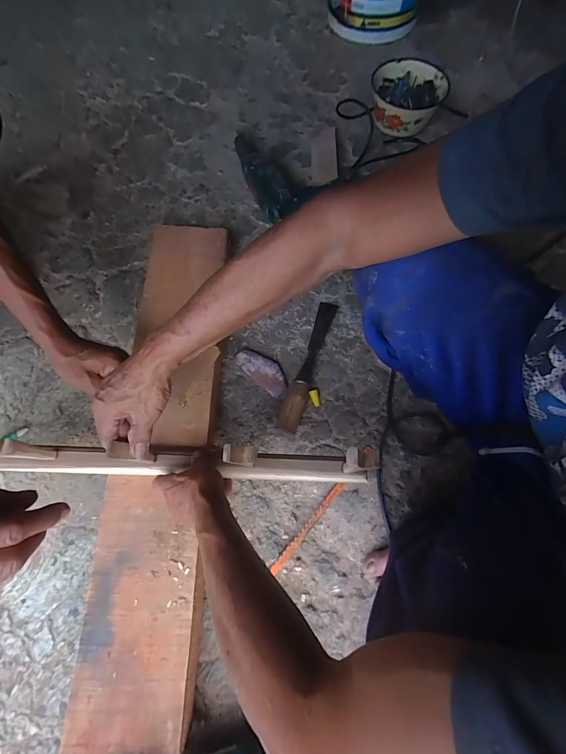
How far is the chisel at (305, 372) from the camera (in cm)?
64.1
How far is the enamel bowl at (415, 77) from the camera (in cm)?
86.6
